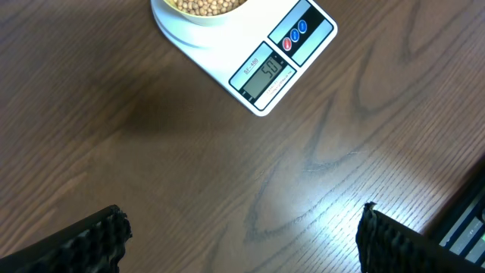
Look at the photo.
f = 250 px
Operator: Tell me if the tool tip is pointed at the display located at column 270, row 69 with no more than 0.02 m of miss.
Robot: Nope
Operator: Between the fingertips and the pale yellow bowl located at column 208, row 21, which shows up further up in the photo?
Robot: The pale yellow bowl located at column 208, row 21
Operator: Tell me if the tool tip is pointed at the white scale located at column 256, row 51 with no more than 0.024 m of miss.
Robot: Nope
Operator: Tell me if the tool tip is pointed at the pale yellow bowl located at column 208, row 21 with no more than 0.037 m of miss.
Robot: Nope
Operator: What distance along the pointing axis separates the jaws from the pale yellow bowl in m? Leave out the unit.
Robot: 0.21
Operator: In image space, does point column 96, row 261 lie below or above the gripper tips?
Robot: Below
